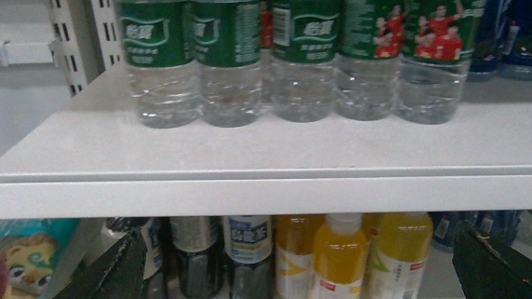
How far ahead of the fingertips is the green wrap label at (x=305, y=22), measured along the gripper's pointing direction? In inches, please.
10 inches.
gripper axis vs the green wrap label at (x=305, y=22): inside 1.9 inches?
Yes.
